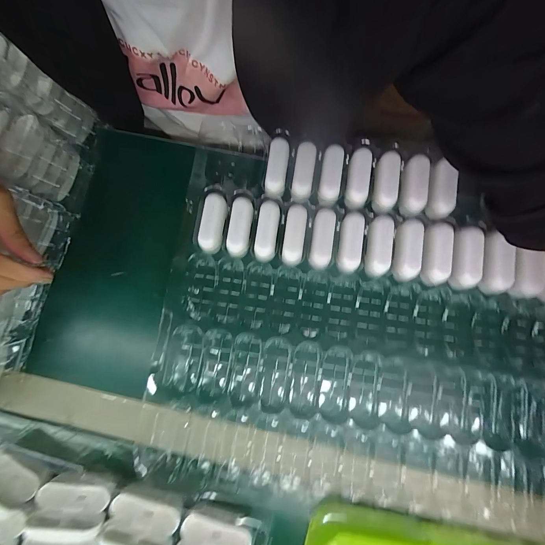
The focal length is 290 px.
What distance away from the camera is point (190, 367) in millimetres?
313

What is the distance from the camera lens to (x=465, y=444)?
289mm

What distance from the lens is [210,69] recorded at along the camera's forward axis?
0.781 feet

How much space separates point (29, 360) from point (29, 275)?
13.8 centimetres

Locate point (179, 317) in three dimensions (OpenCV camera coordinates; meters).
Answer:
(-0.102, 0.050, 0.314)

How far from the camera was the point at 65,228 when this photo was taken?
324mm

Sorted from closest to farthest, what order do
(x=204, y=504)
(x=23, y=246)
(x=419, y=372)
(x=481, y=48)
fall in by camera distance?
(x=481, y=48) < (x=23, y=246) < (x=204, y=504) < (x=419, y=372)

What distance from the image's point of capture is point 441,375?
302 millimetres

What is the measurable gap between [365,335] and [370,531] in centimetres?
18.2

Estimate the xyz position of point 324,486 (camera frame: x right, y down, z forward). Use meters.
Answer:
(0.052, 0.216, 0.288)

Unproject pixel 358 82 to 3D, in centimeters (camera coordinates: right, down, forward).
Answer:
(8.4, -18.4, 27.7)

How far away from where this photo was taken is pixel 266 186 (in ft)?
1.05

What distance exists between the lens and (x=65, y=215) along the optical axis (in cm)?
32.1

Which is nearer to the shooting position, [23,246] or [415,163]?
[23,246]

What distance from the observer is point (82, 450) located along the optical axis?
0.33 metres

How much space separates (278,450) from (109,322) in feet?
0.79

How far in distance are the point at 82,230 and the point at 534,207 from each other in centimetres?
42.5

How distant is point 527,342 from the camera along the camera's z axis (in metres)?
0.31

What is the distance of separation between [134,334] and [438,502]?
1.211 ft

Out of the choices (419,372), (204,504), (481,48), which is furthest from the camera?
(419,372)

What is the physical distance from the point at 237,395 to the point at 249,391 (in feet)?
0.04

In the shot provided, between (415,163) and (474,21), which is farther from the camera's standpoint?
(415,163)
